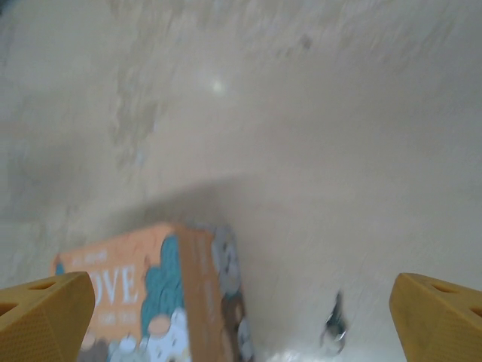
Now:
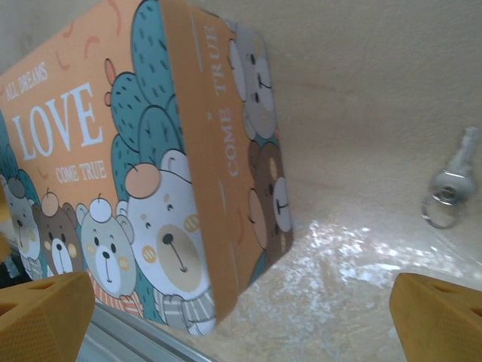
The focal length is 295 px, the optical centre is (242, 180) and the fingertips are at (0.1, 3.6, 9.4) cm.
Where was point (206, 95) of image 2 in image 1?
[197, 277]
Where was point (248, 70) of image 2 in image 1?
[221, 255]
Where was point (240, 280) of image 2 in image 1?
out of view
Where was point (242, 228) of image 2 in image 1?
[216, 356]
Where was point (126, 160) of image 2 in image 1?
[150, 313]
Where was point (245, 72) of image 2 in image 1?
[219, 257]
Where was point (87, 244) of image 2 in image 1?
out of view
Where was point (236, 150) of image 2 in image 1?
[213, 305]
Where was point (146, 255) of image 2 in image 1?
out of view
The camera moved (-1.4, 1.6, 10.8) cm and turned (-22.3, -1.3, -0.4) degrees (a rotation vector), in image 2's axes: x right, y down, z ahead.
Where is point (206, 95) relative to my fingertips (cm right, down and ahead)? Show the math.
In image 1: (197, 277)
Lens distortion: small
With the camera's turn undone = (197, 277) rotated by (22.3, 1.3, 0.4) degrees = (206, 158)
Disparity in y = 158 - 95 = 63 px
Pixels from centre = 158 - 180 = -22 px
Depth = (focal length * move down - pixels from centre * move ahead) / disparity = (295 * 1.6 - (-22) * 10.8) / 63 = (472 - (-237.6)) / 63 = 709.6 / 63 = 11.3 cm
Right of the camera = (x - centre x) * depth / focal length = (206 - 242) * 11.3 / 295 = -1.4 cm
Down from the camera = (y - centre y) * depth / focal length = (95 - 180) * 11.3 / 295 = -3.3 cm
From the fingertips = (right, down, depth) - fingertips = (-1.4, -3.3, 11.3) - (0.1, 3.6, 9.4) = (-1.5, -6.9, 1.9) cm
Between the fingers? no
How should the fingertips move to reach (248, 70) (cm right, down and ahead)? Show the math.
In image 1: (221, 255)
Lens distortion: small
With the camera's turn undone = (221, 255) rotated by (22.3, 1.3, 0.4) degrees = (228, 138)
Disparity in y = 138 - 70 = 68 px
Pixels from centre = 138 - 180 = -42 px
Depth = (focal length * move down - pixels from centre * move ahead) / disparity = (295 * 1.6 - (-42) * 10.8) / 68 = (472 - (-453.6)) / 68 = 925.6 / 68 = 13.6 cm
Right of the camera = (x - centre x) * depth / focal length = (248 - 242) * 13.6 / 295 = 0.3 cm
Down from the camera = (y - centre y) * depth / focal length = (70 - 180) * 13.6 / 295 = -5.1 cm
From the fingertips = (right, down, depth) - fingertips = (0.3, -5.1, 13.6) - (0.1, 3.6, 9.4) = (0.2, -8.7, 4.2) cm
Between the fingers? no
